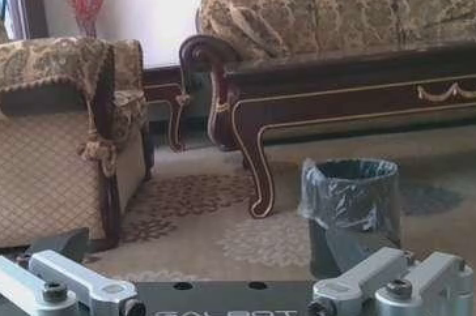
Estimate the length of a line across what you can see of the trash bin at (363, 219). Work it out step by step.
True size ≈ 20.6 cm
Endpoints: (307, 219), (399, 219)
Size in pixels = 399 - 307 = 92 px
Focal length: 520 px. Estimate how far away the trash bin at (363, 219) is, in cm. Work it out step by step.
Depth = focal length * true size / size in pixels = 520 * 20.6 / 92 = 116.4 cm
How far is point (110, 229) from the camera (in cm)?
161.5
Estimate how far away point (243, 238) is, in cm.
160.3
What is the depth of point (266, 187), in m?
1.732
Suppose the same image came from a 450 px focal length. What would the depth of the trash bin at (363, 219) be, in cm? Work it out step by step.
Depth = focal length * true size / size in pixels = 450 * 20.6 / 92 = 100.8 cm
